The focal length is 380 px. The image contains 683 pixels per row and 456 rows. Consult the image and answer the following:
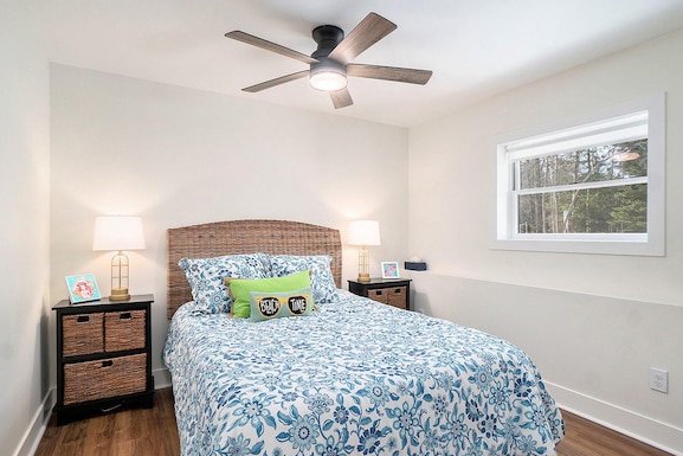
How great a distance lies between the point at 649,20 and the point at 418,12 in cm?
135

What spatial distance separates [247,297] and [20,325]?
122 centimetres

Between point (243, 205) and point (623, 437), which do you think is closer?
point (623, 437)

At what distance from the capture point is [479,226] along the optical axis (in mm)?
3587

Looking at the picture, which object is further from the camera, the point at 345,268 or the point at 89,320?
the point at 345,268

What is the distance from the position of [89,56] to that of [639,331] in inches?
159

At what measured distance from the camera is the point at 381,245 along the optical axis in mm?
4299

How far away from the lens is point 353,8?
2110 mm

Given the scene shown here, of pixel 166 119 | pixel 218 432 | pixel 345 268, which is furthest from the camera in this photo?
pixel 345 268

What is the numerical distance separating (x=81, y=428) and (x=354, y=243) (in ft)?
8.24

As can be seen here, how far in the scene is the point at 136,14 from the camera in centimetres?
220

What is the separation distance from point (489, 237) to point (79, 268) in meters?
3.36

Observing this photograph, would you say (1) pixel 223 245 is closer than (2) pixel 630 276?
No

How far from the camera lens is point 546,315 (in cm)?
284

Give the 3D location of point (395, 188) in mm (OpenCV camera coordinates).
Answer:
(626, -446, 4409)

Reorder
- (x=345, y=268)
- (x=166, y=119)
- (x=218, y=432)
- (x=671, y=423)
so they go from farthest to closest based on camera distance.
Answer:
(x=345, y=268) > (x=166, y=119) > (x=671, y=423) > (x=218, y=432)

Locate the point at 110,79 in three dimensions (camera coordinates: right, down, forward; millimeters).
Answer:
(-1769, -1133, 2996)

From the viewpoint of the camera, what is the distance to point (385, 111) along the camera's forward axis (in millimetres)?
3918

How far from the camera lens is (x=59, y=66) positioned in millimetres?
2833

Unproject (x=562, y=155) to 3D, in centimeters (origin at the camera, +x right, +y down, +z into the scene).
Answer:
(179, -58, 309)

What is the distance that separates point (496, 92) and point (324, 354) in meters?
2.79

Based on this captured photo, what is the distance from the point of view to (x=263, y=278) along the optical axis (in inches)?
113

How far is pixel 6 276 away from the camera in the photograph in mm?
1821
